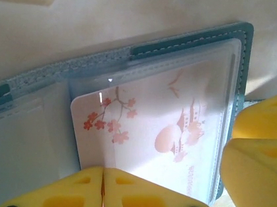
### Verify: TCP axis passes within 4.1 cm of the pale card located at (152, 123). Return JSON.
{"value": true}

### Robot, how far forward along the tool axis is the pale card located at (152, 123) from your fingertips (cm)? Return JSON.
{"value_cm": 1.3}

